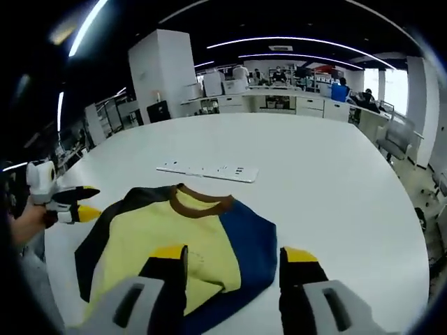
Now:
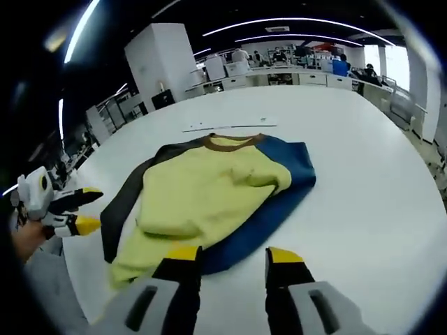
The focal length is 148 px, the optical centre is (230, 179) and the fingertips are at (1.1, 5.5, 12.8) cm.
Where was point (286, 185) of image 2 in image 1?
[235, 288]
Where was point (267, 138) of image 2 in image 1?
[236, 205]
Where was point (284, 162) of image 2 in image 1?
[242, 255]
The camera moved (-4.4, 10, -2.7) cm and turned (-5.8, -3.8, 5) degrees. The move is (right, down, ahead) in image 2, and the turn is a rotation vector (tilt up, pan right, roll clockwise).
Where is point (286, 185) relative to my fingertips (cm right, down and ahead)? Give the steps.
Match in image 1: (235, 288)
Lens distortion: too large to triangulate
Depth ≈ 17.3 cm
Right of the camera ≈ 6.9 cm
Down from the camera ≈ 0.8 cm
Offset = (right, down, depth) − fingertips = (6.9, 0.8, 17.3) − (1.1, 5.5, 12.8) = (5.8, -4.7, 4.5) cm
Would closing now pinch that exact spot? no
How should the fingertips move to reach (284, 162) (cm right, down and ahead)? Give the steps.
Match in image 1: (242, 255)
Lens distortion: too large to triangulate
Depth ≈ 21.5 cm
Right of the camera ≈ 8.3 cm
Down from the camera ≈ -2.6 cm
Offset = (right, down, depth) − fingertips = (8.3, -2.6, 21.5) − (1.1, 5.5, 12.8) = (7.2, -8.1, 8.7) cm
Would closing now pinch that exact spot? no
